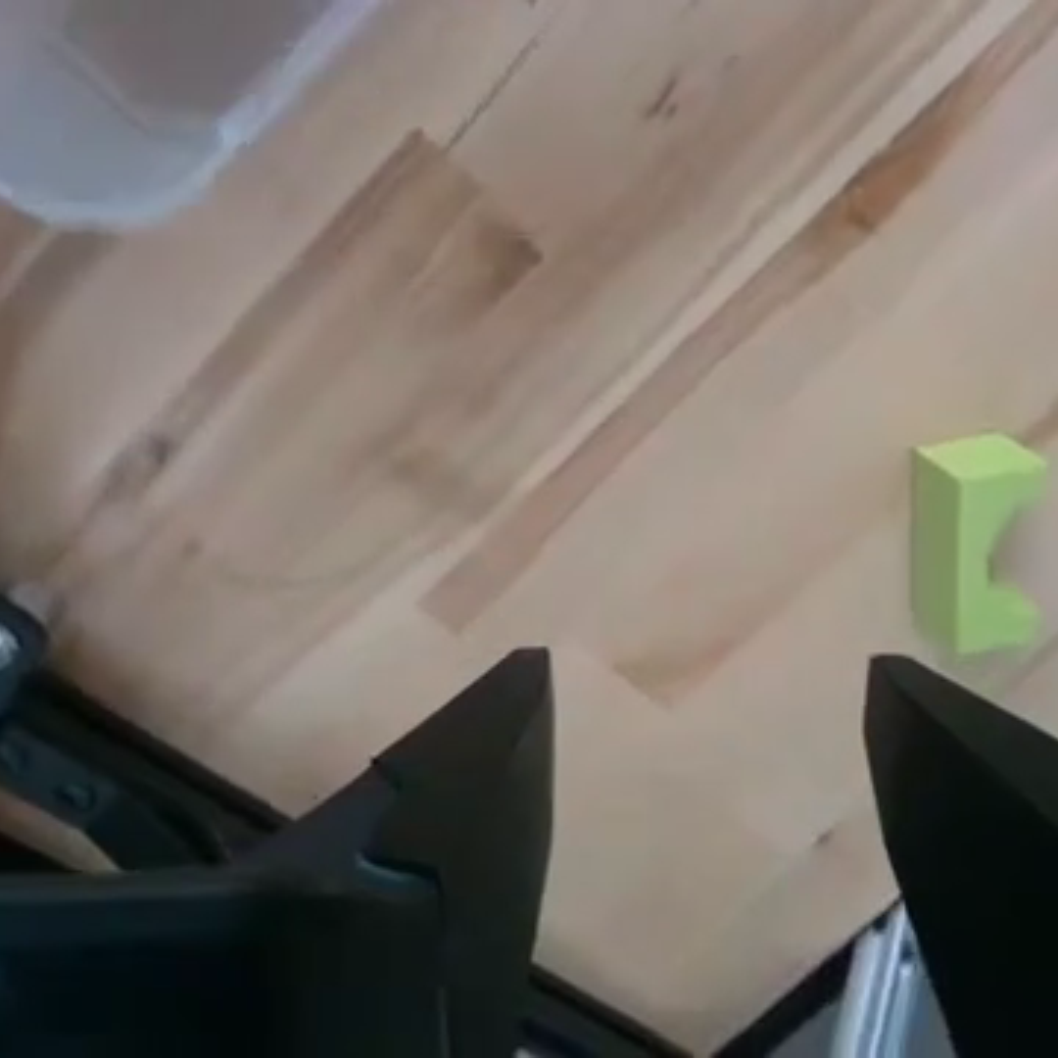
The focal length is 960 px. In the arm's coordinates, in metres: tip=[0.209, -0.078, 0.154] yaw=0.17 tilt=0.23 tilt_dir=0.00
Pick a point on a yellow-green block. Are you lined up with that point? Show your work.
Yellow-green block: at (977, 471)
Where the gripper would land: (552, 378)
Error right in the picture ≈ 0.121 m
Error up in the picture ≈ -0.029 m
Picture right, in the arm's axes = (cos(yaw), sin(yaw)) = (cos(0.17), sin(0.17)) = (0.986, 0.169)
Picture up, in the arm's axes = (-sin(yaw), cos(yaw)) = (-0.169, 0.986)
Move = error right × picture right + error up × picture up = 0.121 × (0.986, 0.169) + (-0.029) × (-0.169, 0.986) = (0.124, -0.008) m
New position = tip + move = (0.209, -0.078) + (0.124, -0.008) = (0.333, -0.086) m
Distance to move = √(0.124² + (-0.008)²) = 0.124 m
Lined up (within 0.02 m)? 0.124 ≥ 0.02, so no
